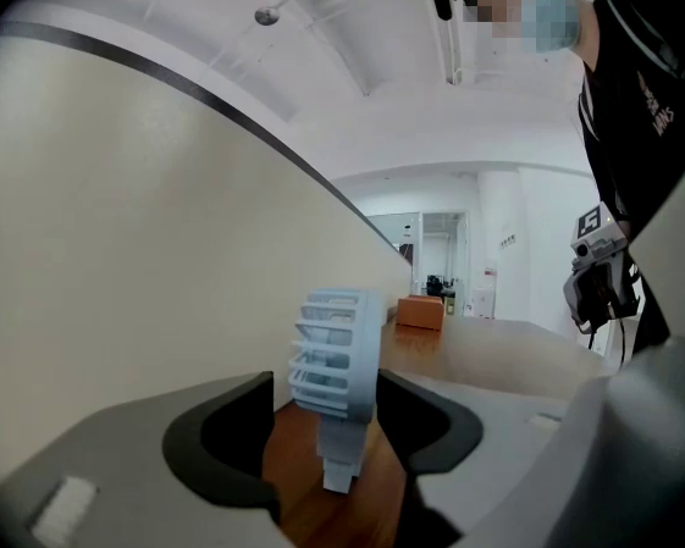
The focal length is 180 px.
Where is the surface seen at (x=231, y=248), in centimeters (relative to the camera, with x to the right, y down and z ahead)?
(-8.2, -2.0, 12.3)

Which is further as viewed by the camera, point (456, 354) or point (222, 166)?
point (456, 354)

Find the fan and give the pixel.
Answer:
[336, 354]

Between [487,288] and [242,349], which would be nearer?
[242,349]

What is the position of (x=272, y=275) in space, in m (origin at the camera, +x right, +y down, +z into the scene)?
(-0.064, 0.001, 0.162)

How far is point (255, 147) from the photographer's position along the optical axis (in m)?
0.133

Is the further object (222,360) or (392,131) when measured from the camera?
(392,131)

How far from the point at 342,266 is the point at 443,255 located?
19.449ft

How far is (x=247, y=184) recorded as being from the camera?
131mm

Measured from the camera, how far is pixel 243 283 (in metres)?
0.134

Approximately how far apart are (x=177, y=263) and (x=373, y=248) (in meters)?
0.386

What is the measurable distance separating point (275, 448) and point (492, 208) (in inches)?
139.56

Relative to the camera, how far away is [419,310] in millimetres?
534

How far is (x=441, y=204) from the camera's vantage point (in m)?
3.406

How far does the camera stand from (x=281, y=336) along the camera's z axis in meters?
0.172

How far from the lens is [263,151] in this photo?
141 millimetres

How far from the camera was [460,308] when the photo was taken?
3554 millimetres

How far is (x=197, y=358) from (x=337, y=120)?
325.7cm
